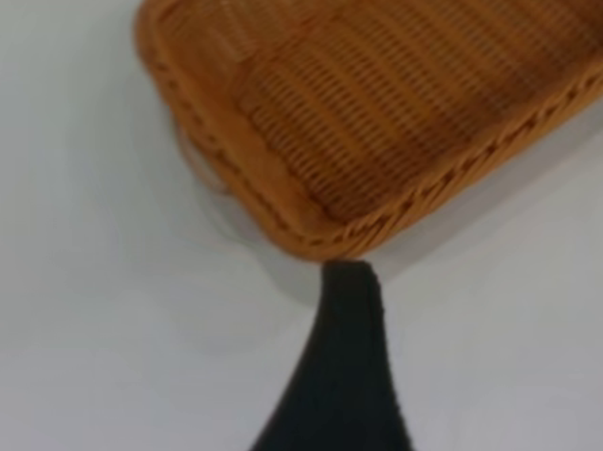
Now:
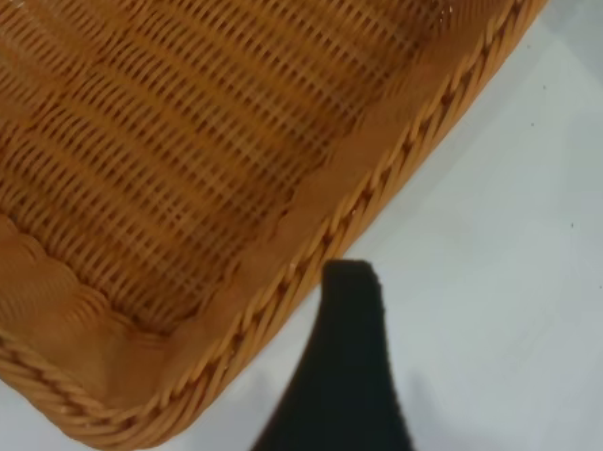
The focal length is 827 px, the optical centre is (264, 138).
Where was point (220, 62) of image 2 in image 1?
[429, 33]
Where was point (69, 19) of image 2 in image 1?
out of view
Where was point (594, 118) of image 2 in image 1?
out of view
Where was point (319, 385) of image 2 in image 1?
on the gripper
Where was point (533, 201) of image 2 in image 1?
out of view
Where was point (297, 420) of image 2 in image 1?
on the gripper
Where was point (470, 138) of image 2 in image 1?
out of view
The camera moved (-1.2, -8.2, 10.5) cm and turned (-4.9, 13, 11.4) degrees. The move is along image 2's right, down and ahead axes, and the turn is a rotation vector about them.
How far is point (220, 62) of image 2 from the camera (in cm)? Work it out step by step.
Match in image 1: (429, 33)
Lens distortion: small
Corrected for the turn = (429, 33) rotated by (4.9, -13, -11.4) degrees = (210, -49)
Parallax in y = -49 - 62 = -111 px
Pixels from centre = -49 - 138 = -187 px
Depth = (focal length · move down - pixels from centre · move ahead) / parallax = (827 · (-8.2) - (-187) · 10.5) / (-111) = (-6781.4 - (-1963.5)) / (-111) = -4817.9 / (-111) = 43.4 cm
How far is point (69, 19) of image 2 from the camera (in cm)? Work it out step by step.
Match in image 1: out of view, so can't triangulate
Depth by eye ≈ 41.1 cm
